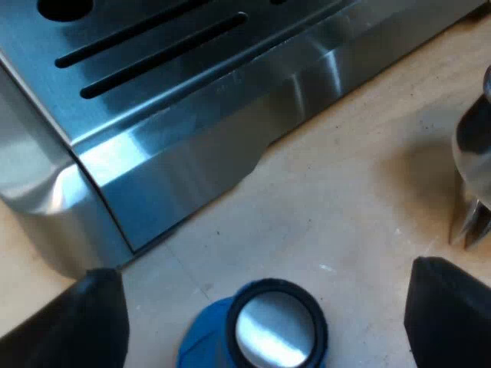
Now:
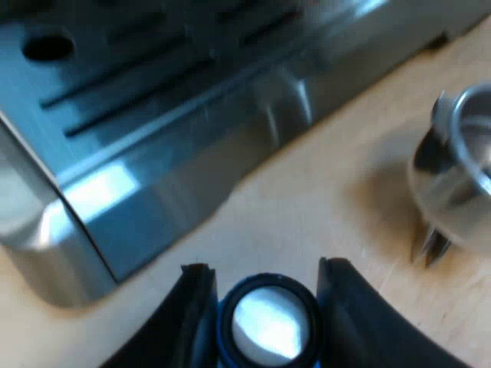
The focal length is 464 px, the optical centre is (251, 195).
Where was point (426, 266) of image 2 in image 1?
[466, 247]
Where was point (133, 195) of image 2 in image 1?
[152, 162]
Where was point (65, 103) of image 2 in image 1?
[83, 63]
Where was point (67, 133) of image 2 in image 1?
[85, 94]
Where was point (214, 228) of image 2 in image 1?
[237, 203]
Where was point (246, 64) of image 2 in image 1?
[276, 24]
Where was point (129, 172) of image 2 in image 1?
[149, 136]
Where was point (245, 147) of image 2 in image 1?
[272, 115]
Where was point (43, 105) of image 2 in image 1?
[59, 63]
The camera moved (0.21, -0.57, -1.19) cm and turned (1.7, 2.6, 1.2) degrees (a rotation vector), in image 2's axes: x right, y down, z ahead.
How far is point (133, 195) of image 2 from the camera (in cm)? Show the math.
Same point in image 1: (152, 162)
Lens distortion: small
Corrected for the turn = (152, 162) rotated by (-1.7, -2.6, -1.2) degrees = (129, 178)
Shift in y = 178 − 195 = -17 px
Pixels from centre = 178 − 195 = -17 px
Depth = (focal length × move down − pixels from centre × move ahead) ÷ shift = (464 × (-0.57) − (-17) × (-1.19)) ÷ (-17) = (-264.48 − 20.23) ÷ (-17) = -284.71 ÷ (-17) = 16.7 cm
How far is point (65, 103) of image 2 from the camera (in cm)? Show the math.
Same point in image 1: (83, 63)
Lens distortion: small
Corrected for the turn = (83, 63) rotated by (-1.7, -2.6, -1.2) degrees = (58, 79)
Shift in y = 79 − 103 = -24 px
Pixels from centre = 79 − 195 = -116 px
Depth = (focal length × move down − pixels from centre × move ahead) ÷ shift = (464 × (-0.57) − (-116) × (-1.19)) ÷ (-24) = (-264.48 − 138.04) ÷ (-24) = -402.52 ÷ (-24) = 16.8 cm
